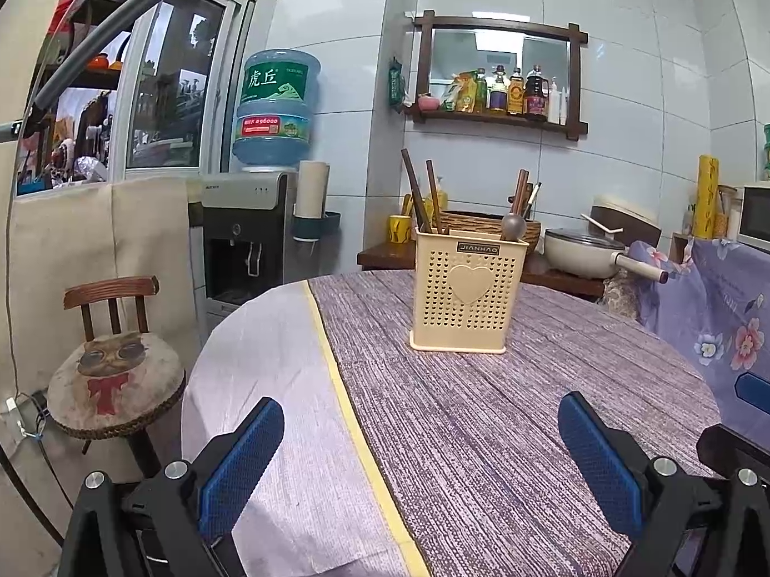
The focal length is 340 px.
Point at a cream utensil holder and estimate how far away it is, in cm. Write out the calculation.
Position in the image: (466, 274)
Opposite edges: (414, 288), (516, 295)
Span in the image = √((516 − 414)² + (295 − 288)²) = 102 px
Physical span ≈ 13.2 cm
Distance = focal length × physical span / span in the image = 340 × 13.2 / 102 = 44.0 cm
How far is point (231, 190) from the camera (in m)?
0.854
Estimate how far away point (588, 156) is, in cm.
124.0
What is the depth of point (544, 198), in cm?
133.5
